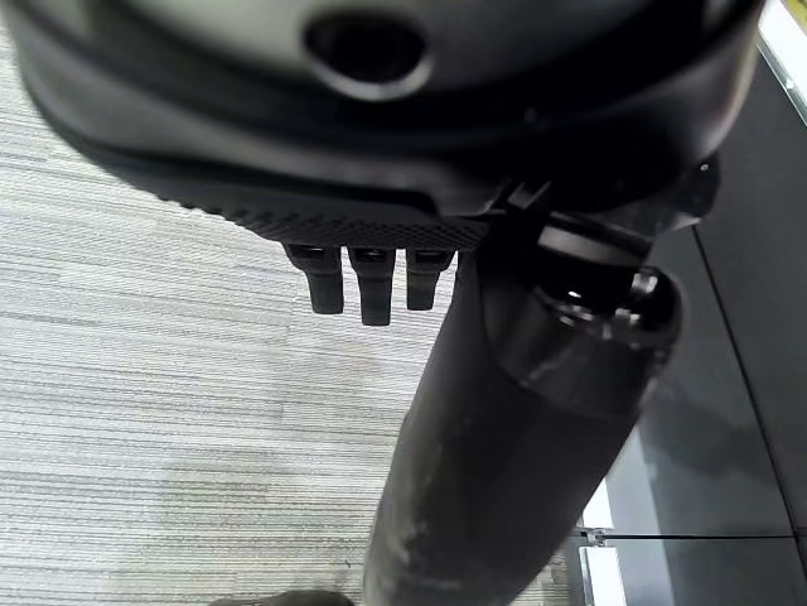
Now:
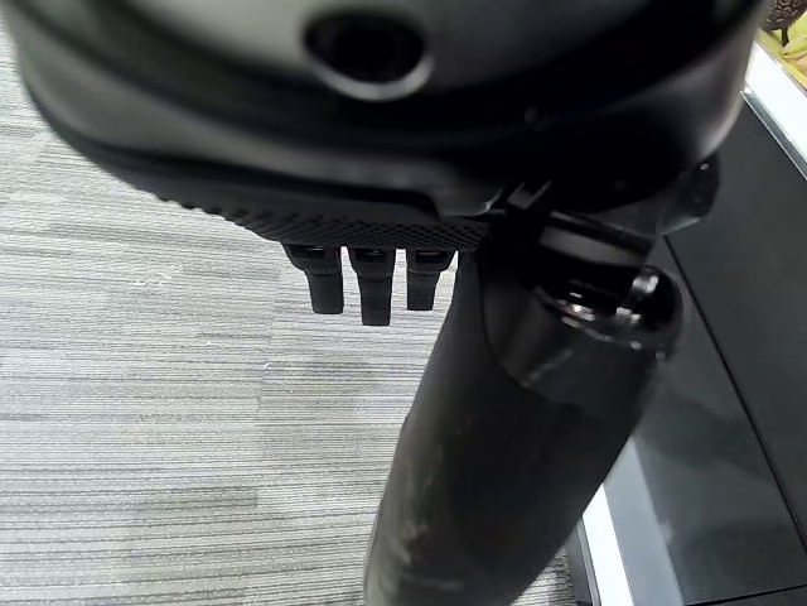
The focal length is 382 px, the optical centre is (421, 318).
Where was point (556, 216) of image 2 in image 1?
on the gripper
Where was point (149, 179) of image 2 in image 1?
on the gripper
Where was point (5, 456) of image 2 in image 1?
[58, 359]
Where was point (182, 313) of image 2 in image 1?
[218, 248]
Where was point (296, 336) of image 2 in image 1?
hidden
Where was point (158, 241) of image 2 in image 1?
hidden
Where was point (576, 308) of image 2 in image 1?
on the gripper
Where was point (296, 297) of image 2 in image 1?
hidden
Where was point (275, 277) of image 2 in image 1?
hidden
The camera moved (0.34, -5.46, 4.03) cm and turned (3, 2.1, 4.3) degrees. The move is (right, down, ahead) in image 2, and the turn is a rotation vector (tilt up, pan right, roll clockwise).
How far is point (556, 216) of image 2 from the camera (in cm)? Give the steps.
Same point in image 1: it moves with the camera, so can't triangulate
Estimated depth ≈ 6.1 cm
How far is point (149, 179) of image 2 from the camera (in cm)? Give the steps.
Same point in image 1: it moves with the camera, so can't triangulate
Estimated depth ≈ 6.0 cm
